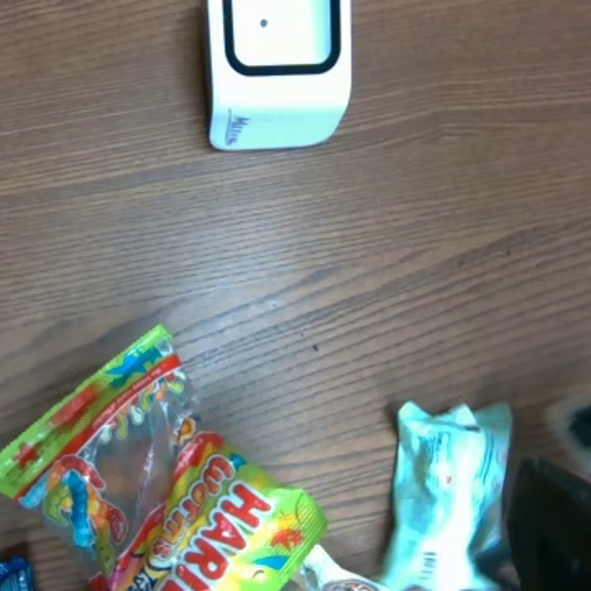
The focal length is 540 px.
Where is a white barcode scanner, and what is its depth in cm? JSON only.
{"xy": [279, 40], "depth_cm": 32.3}
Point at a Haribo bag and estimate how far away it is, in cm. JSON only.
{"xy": [178, 519], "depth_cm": 29.4}
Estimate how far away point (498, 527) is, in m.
0.086
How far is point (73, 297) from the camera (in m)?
0.355
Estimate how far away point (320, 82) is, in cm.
32.8
